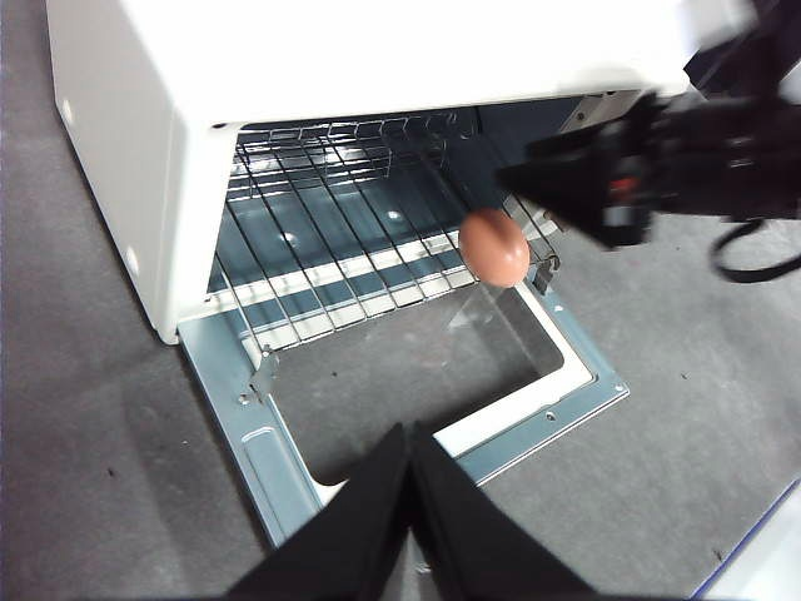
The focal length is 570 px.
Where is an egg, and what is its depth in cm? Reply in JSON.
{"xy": [494, 246], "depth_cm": 38.5}
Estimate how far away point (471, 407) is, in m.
0.435
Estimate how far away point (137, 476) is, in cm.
32.2
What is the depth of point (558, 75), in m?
0.331
